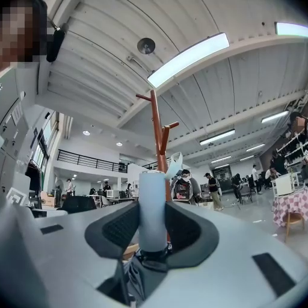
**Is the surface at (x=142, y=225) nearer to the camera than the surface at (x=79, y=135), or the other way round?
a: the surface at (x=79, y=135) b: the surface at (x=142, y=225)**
b: the surface at (x=142, y=225)

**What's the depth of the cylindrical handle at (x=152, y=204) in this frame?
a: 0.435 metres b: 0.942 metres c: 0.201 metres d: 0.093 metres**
d: 0.093 metres

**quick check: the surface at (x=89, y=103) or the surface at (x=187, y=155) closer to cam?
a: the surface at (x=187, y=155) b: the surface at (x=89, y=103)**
b: the surface at (x=89, y=103)

